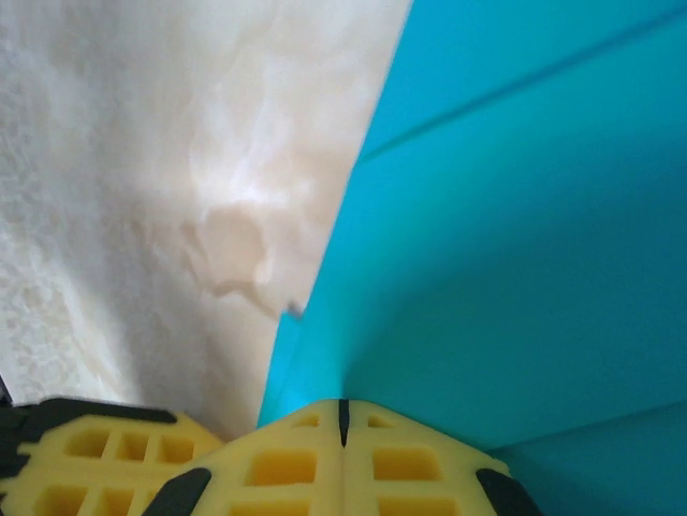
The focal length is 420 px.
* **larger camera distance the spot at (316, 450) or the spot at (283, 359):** spot at (283, 359)
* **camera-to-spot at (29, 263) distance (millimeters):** 266
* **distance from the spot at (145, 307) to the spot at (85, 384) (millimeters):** 126
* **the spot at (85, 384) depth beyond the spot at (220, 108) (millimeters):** 143
